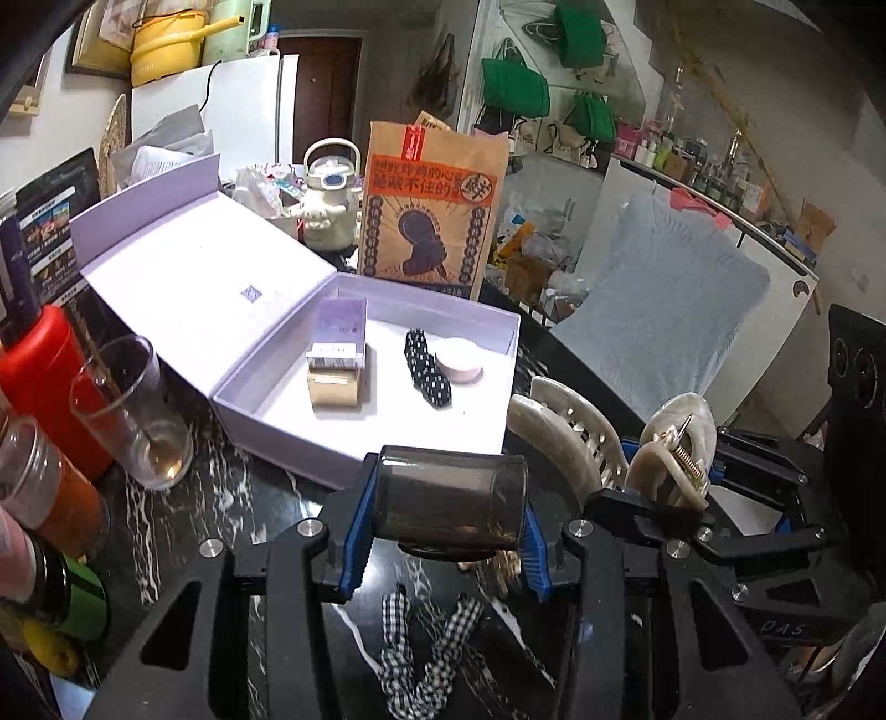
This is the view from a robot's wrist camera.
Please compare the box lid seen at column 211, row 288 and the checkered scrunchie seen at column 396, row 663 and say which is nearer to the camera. The checkered scrunchie is nearer.
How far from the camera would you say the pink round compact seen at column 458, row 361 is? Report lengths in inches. That's 13.4 inches.
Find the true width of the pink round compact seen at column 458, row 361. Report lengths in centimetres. Somewhere near 4.7 centimetres.
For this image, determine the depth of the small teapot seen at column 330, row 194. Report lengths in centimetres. 46.0 centimetres or so.
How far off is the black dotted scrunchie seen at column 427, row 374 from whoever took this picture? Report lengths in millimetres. The black dotted scrunchie seen at column 427, row 374 sits about 324 millimetres away.
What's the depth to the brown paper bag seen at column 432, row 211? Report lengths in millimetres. Somewhere near 345 millimetres.
